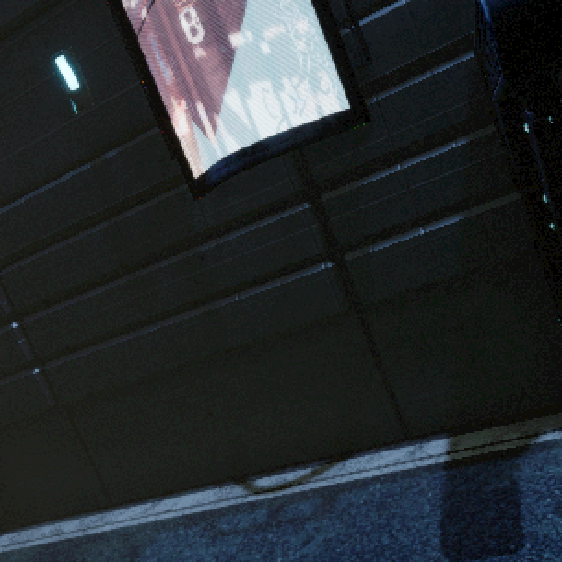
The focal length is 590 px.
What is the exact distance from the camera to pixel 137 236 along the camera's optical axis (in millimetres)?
9530

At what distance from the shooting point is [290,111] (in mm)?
8376

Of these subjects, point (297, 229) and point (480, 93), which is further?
point (297, 229)

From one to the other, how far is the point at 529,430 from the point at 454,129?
13.7ft

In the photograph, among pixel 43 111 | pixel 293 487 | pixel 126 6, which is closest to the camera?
pixel 126 6

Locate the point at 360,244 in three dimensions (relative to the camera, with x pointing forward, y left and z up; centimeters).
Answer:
(869, -116, 52)

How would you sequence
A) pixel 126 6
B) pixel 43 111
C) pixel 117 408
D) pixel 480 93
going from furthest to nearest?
pixel 117 408, pixel 43 111, pixel 126 6, pixel 480 93

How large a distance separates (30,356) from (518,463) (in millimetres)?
8436

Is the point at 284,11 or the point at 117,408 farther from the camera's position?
the point at 117,408

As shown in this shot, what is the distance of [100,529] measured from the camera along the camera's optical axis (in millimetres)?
10408

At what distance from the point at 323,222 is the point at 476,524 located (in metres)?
4.61

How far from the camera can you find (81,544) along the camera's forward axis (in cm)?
1008

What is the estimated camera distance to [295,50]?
8.59 m

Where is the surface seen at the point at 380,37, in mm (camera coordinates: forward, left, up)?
(7831, -1281, 3120)

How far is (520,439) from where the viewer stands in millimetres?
7906

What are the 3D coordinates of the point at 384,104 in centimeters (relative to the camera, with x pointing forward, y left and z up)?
(799, -136, 232)

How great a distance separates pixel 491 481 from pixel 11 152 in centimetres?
907

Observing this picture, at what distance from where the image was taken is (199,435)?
10.3 metres

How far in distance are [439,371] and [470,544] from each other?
9.75 feet

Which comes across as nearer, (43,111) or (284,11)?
(284,11)

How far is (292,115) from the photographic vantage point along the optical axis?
8374mm

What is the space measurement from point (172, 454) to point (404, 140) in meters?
6.68

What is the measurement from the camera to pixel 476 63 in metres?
7.56
